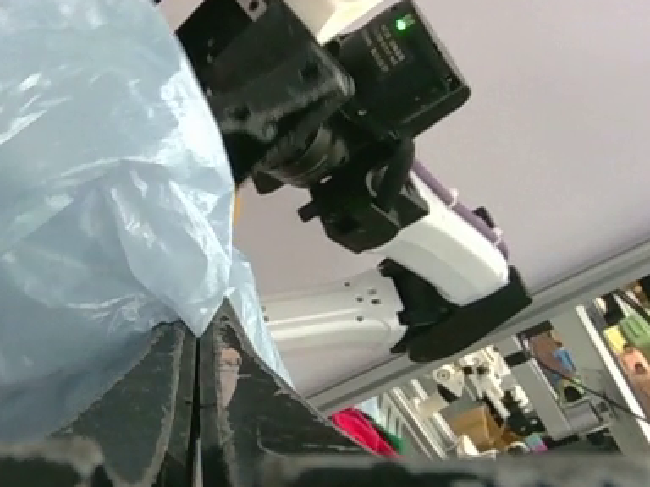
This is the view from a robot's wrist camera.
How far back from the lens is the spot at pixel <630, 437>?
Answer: 102.3 centimetres
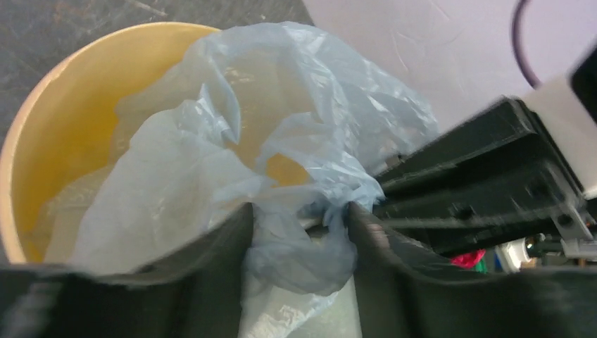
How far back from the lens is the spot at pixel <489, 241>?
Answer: 16.8 centimetres
